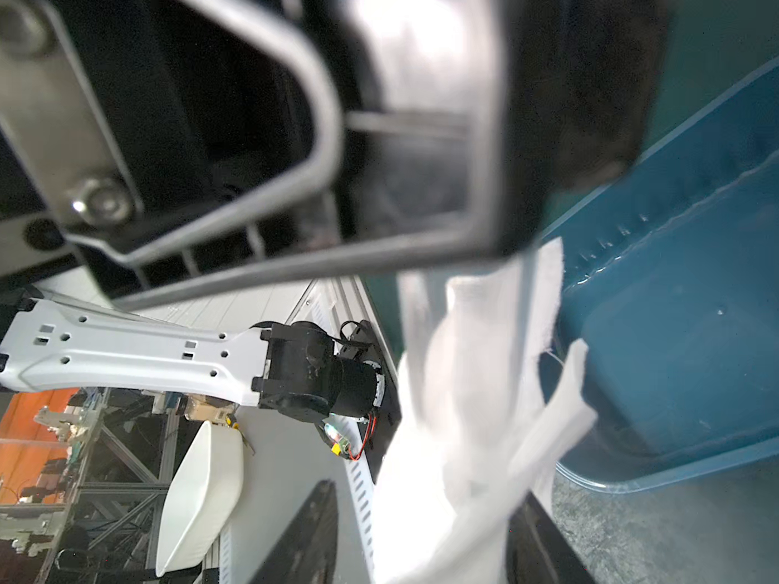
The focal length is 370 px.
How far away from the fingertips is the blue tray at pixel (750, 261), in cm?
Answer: 26.3 cm
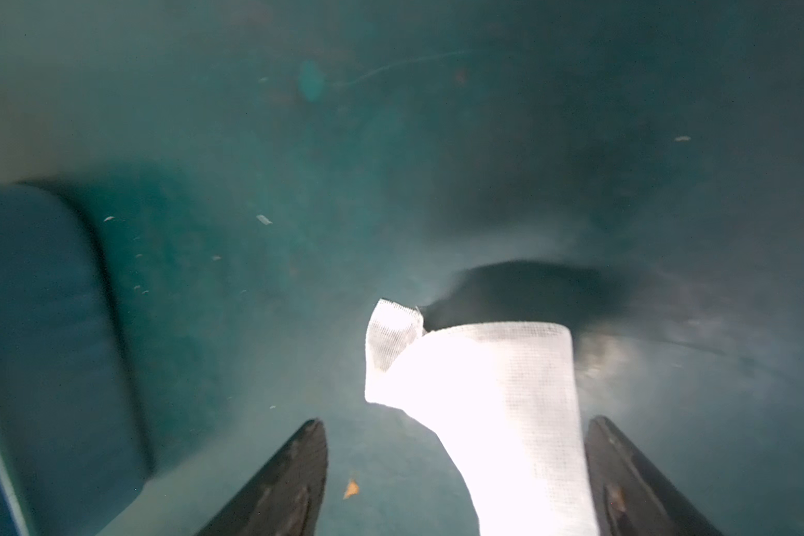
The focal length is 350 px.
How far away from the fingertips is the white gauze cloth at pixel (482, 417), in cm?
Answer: 2.4 cm
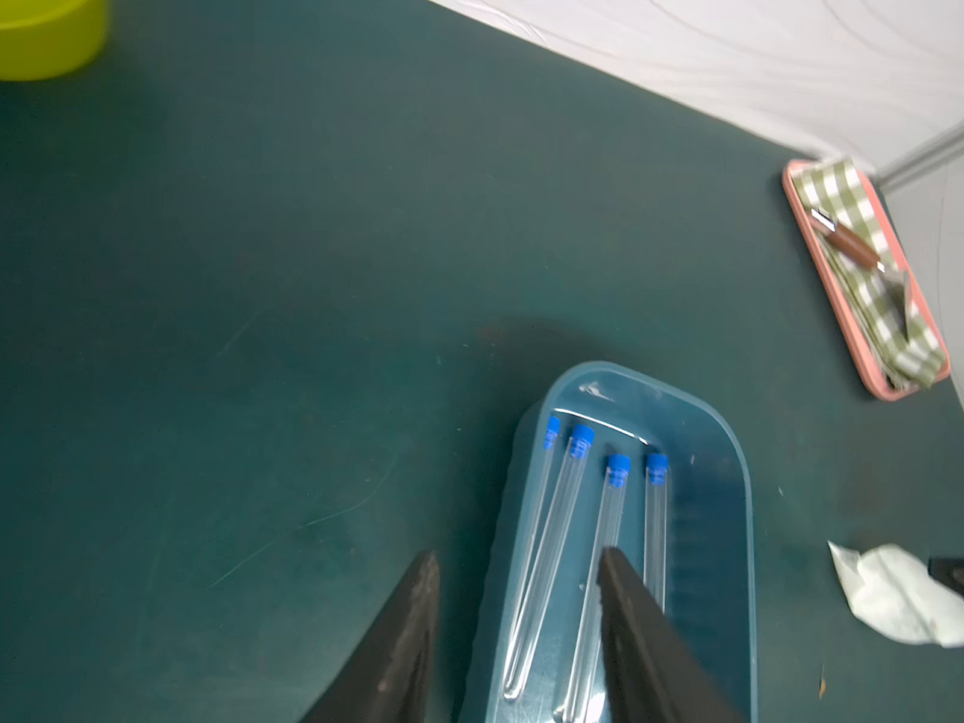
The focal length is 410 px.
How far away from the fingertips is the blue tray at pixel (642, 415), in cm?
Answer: 22.9 cm
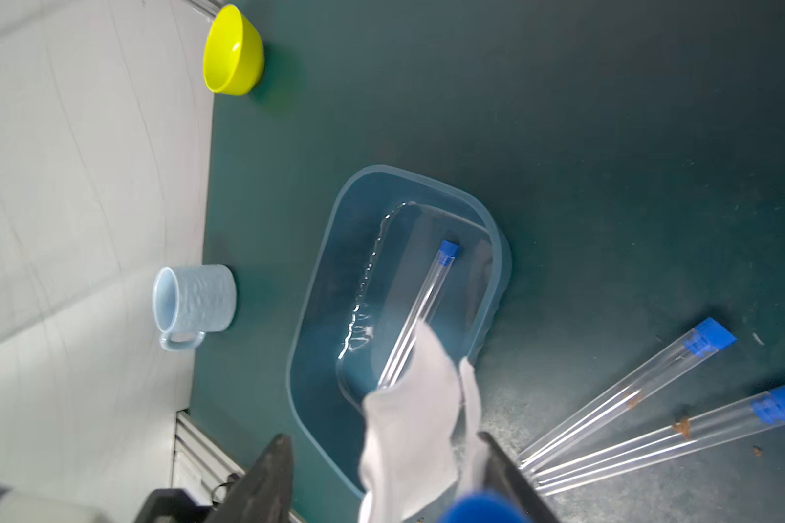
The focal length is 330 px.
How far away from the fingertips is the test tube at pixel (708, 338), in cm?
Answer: 22.0 cm
